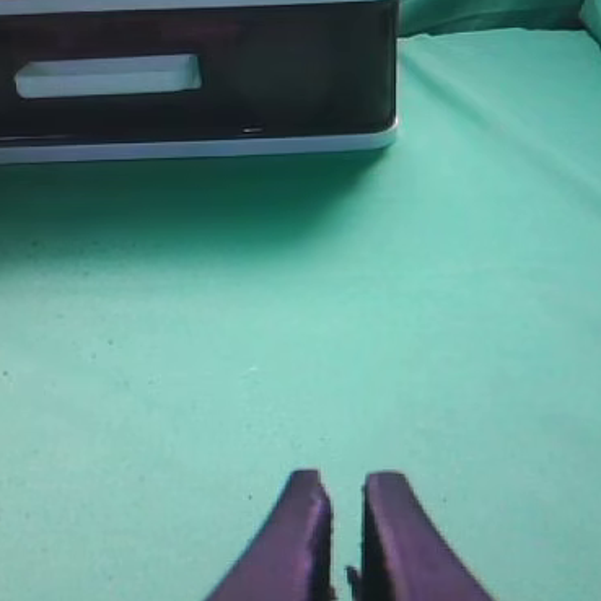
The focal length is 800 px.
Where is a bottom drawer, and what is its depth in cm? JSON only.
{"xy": [116, 82], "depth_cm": 43.9}
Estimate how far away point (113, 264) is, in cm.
40.1
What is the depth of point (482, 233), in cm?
40.6
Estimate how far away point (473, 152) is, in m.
0.477
